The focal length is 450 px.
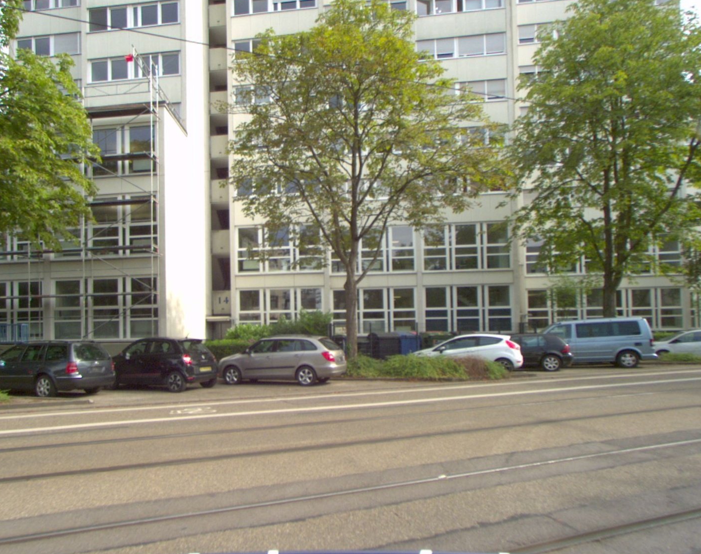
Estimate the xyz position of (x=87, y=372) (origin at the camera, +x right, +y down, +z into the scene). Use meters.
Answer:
(-6.49, 2.31, 9.98)

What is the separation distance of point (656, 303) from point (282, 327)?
2743 centimetres

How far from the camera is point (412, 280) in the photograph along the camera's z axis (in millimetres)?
28296

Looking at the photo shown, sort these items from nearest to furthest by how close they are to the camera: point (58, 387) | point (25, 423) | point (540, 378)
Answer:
point (25, 423)
point (58, 387)
point (540, 378)

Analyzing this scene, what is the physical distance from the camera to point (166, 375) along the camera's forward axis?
11376mm

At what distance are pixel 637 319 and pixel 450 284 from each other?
18679 mm

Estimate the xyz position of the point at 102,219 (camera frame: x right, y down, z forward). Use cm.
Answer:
(-1334, -309, 2264)

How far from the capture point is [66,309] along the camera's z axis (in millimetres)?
18539

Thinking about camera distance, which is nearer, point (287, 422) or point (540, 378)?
point (287, 422)

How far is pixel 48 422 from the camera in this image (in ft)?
25.8

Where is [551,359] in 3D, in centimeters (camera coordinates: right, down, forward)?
(710, 309, 1778)

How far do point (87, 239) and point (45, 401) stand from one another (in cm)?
1488

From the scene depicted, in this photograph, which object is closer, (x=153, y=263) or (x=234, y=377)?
(x=234, y=377)

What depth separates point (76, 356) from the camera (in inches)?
396

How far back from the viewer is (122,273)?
1874 cm

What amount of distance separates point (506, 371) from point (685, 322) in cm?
2529

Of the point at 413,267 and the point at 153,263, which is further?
the point at 413,267

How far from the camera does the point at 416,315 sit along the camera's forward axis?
29.4 meters

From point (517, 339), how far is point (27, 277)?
26.3 meters

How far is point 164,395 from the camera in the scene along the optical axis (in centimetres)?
1169

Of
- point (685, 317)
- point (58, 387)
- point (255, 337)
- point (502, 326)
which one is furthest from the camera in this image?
point (685, 317)

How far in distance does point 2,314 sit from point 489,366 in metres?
20.7

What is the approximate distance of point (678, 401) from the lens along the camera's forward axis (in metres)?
13.3
